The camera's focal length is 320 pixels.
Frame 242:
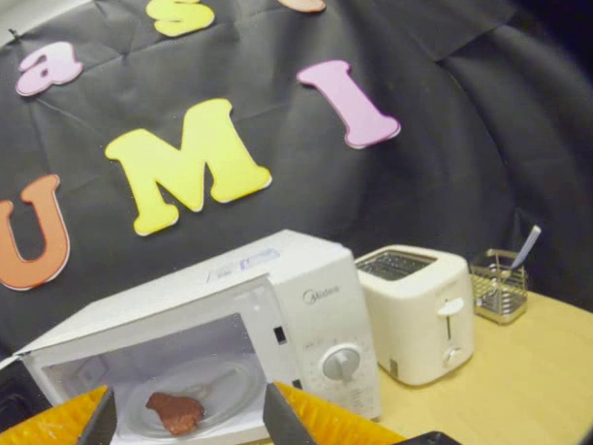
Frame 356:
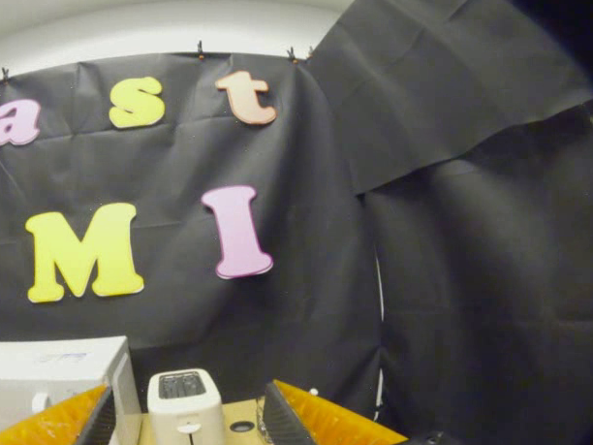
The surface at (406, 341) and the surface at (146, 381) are 31 inches apart.
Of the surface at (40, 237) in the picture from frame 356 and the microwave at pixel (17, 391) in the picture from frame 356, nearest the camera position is the microwave at pixel (17, 391) in the picture from frame 356.
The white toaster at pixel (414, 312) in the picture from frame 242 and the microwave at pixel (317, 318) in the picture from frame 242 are 6 inches apart.
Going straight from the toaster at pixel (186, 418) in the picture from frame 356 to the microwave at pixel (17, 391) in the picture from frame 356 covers 11 inches.
